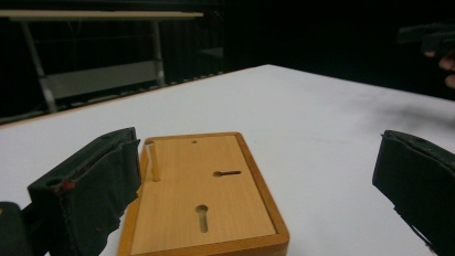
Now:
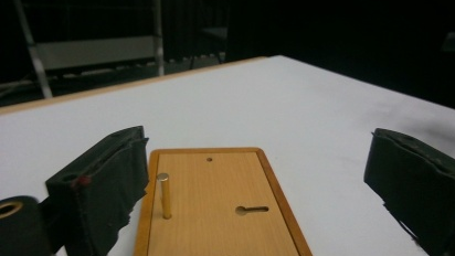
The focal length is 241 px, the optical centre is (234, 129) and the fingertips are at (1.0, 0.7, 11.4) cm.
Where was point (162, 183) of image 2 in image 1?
[150, 148]
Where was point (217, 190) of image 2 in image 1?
[198, 162]
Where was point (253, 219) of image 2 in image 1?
[227, 179]
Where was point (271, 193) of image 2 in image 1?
[244, 162]
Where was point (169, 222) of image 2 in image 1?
[158, 183]
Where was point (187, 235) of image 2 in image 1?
[171, 191]
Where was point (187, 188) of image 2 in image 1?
[173, 161]
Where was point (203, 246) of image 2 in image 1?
[184, 198]
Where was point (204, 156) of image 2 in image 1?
[190, 139]
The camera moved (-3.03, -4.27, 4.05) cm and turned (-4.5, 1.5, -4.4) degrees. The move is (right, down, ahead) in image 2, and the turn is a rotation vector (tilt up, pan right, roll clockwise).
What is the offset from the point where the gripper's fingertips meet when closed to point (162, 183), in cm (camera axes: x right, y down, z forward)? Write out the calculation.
Same point in image 1: (150, 148)
Lens distortion: small
Corrected for the turn = (150, 148) rotated by (4.5, -1.5, 4.4) degrees = (143, 122)
Shift in y = 122 - 183 = -61 px
Pixels from centre = 122 - 129 = -7 px
Depth = (focal length * move down - pixels from centre * move ahead) / shift = (241 * (-4.27) - (-7) * 4.05) / (-61) = (-1029.07 - (-28.35)) / (-61) = -1000.72 / (-61) = 16.4 cm
Right of the camera = (x - centre x) * depth / focal length = (162 - 234) * 16.4 / 241 = -4.9 cm
Down from the camera = (y - centre y) * depth / focal length = (183 - 129) * 16.4 / 241 = 3.7 cm
From the fingertips = (right, down, depth) - fingertips = (-4.9, 3.7, 16.4) - (1.0, 0.7, 11.4) = (-5.9, 3.0, 5.0) cm
If I closed now, would that point be between the fingertips? no
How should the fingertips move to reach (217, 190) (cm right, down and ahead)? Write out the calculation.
Same point in image 1: (198, 162)
Lens distortion: small
Corrected for the turn = (198, 162) rotated by (4.5, -1.5, 4.4) degrees = (190, 140)
Shift in y = 140 - 190 = -50 px
Pixels from centre = 140 - 129 = 11 px
Depth = (focal length * move down - pixels from centre * move ahead) / shift = (241 * (-4.27) - 11 * 4.05) / (-50) = (-1029.07 - 44.55) / (-50) = -1073.62 / (-50) = 21.5 cm
Right of the camera = (x - centre x) * depth / focal length = (217 - 234) * 21.5 / 241 = -1.5 cm
Down from the camera = (y - centre y) * depth / focal length = (190 - 129) * 21.5 / 241 = 5.4 cm
From the fingertips = (right, down, depth) - fingertips = (-1.5, 5.4, 21.5) - (1.0, 0.7, 11.4) = (-2.5, 4.7, 10.1) cm
If I closed now, would that point be between the fingertips? no
